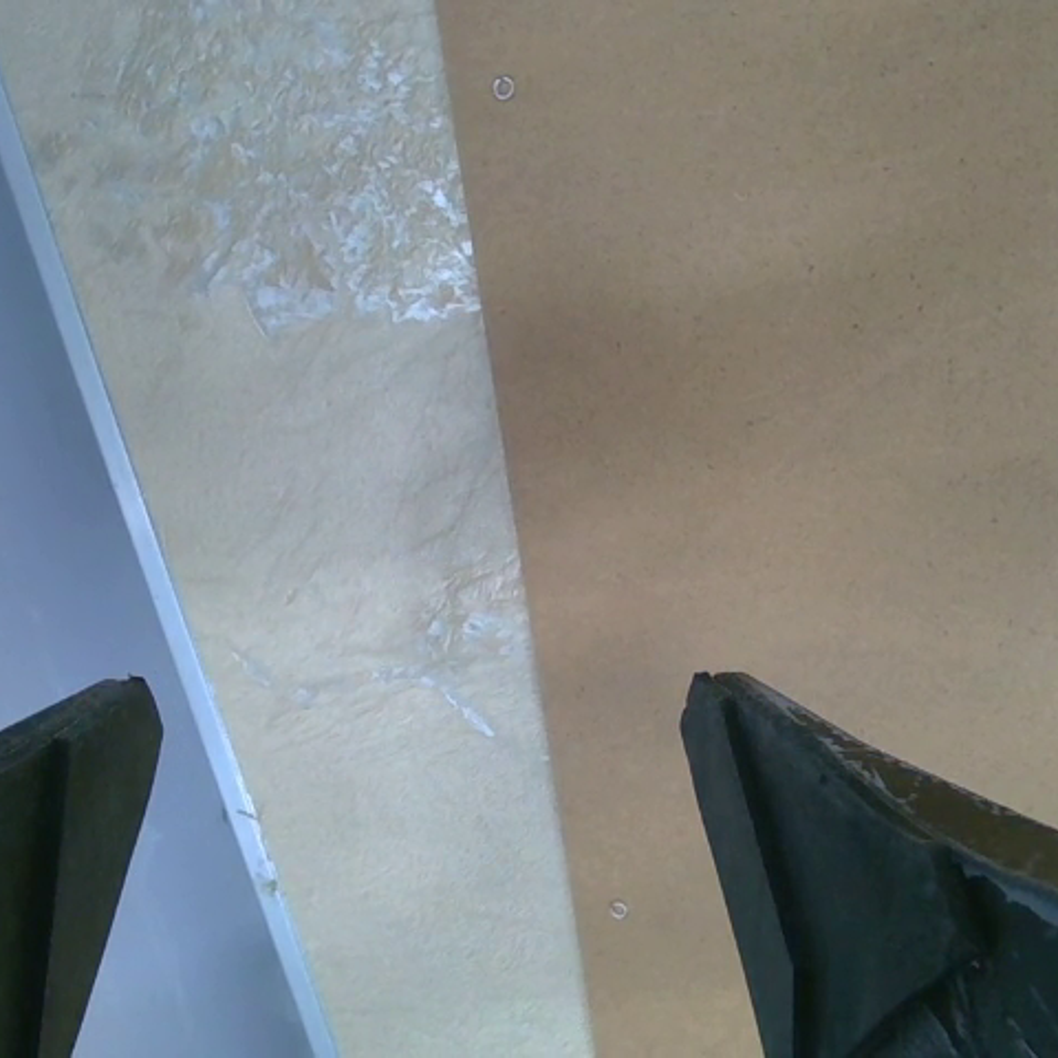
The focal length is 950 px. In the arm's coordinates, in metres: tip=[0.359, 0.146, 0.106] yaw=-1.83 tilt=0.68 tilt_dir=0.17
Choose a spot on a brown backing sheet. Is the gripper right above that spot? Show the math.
Brown backing sheet: at (937, 263)
Where the gripper would land: (557, 564)
Gap right in the image ≈ 0.077 m
Gap up in the image ≈ 0.070 m
Image right, in the arm's axes = (cos(yaw), sin(yaw)) = (cos(-1.83), sin(-1.83)) = (-0.256, -0.967)
Image up, in the arm's axes = (-sin(yaw), cos(yaw)) = (0.967, -0.256)
Move = gap right × image right + gap up × image up = 0.077 × (-0.256, -0.967) + 0.070 × (0.967, -0.256) = (0.048, -0.092) m
Target = tip + move = (0.359, 0.146) + (0.048, -0.092) = (0.407, 0.054) m
Distance to move = √(0.048² + (-0.092)²) = 0.104 m
Lined up (within 0.02 m)? 0.104 ≥ 0.02, so no
